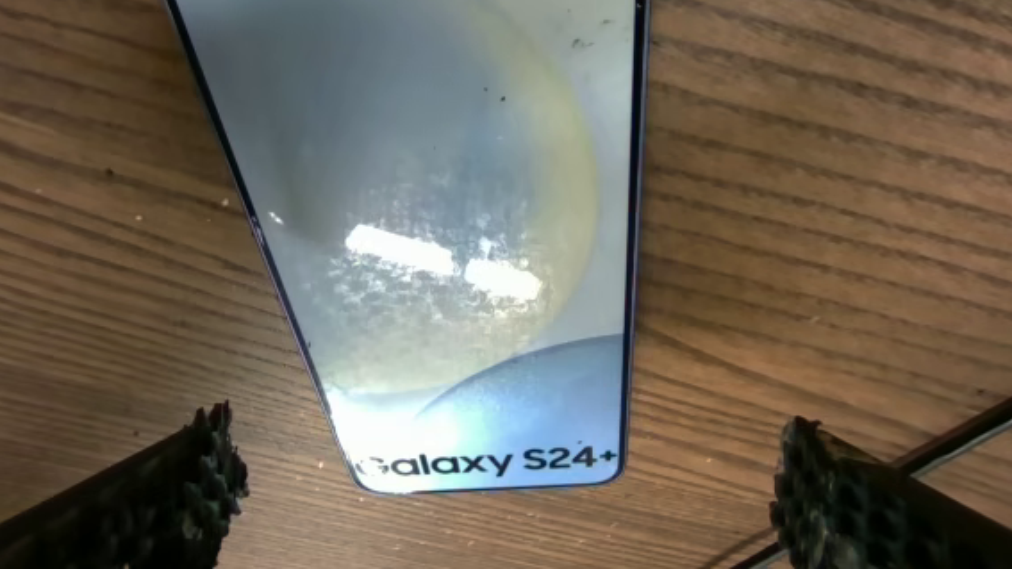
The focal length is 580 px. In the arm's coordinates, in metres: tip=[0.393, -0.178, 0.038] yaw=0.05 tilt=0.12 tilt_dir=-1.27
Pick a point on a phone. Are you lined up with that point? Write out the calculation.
Phone: pixel (416, 54)
Spot straight below the gripper: (503, 311)
Gap right in the picture ≈ -0.014 m
Gap up in the picture ≈ 0.055 m
Picture right, in the arm's axes = (cos(yaw), sin(yaw)) = (cos(0.05), sin(0.05)) = (0.999, 0.050)
Picture up, in the arm's axes = (-sin(yaw), cos(yaw)) = (-0.050, 0.999)
Move = gap right × picture right + gap up × picture up = -0.014 × (0.999, 0.050) + 0.055 × (-0.050, 0.999) = (-0.017, 0.054) m
Target = tip + move = (0.393, -0.178) + (-0.017, 0.054) = (0.376, -0.124) m
Length of the move = √((-0.017)² + 0.054²) = 0.057 m
Lined up (within 0.02 m)? 0.057 ≥ 0.02, so no
